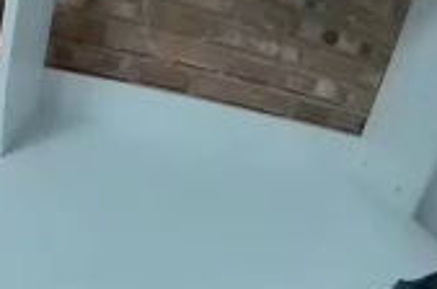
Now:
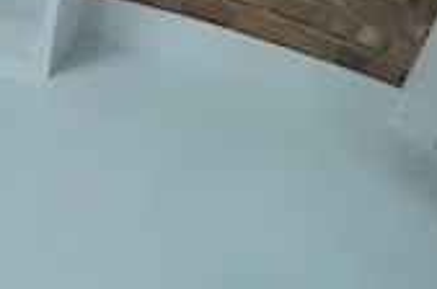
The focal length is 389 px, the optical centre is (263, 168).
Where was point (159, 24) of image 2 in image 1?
[116, 95]
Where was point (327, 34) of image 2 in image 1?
[283, 91]
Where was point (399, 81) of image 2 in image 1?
[358, 130]
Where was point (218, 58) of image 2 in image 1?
[175, 123]
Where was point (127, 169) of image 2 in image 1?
[69, 246]
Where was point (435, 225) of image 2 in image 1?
[390, 276]
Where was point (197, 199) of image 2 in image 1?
[135, 273]
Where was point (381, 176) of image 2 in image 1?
[336, 230]
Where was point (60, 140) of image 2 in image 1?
[7, 221]
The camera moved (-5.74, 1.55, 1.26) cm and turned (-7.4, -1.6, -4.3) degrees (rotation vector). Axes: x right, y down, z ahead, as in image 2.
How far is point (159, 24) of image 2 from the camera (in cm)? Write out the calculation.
Same point in image 1: (116, 95)
Lens distortion: too large to triangulate
Estimated depth ~ 67.3 cm
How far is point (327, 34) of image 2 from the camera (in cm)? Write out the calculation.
Same point in image 1: (283, 91)
Lens distortion: too large to triangulate
Estimated depth ~ 86.0 cm
